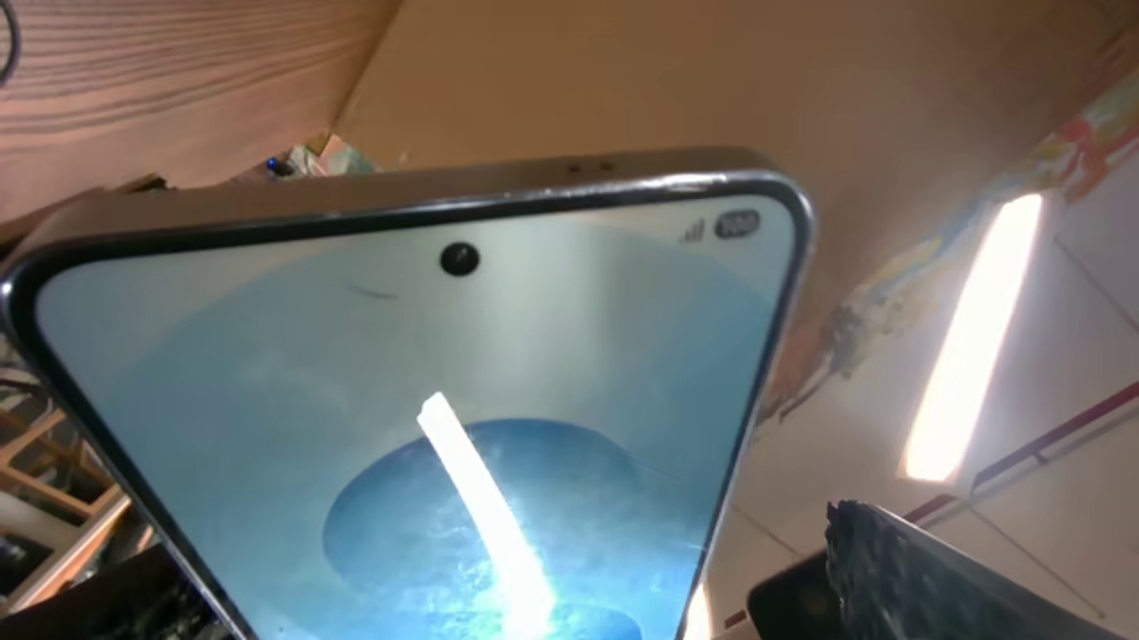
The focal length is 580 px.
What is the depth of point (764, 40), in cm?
72.3
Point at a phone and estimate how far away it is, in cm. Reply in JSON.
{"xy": [404, 374], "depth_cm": 5.9}
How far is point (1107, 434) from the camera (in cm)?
218.4
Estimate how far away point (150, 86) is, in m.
0.420
